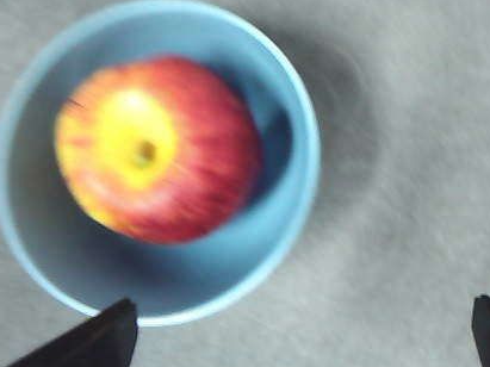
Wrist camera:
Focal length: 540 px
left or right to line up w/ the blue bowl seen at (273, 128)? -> left
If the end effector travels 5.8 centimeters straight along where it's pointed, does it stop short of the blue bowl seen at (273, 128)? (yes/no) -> Yes
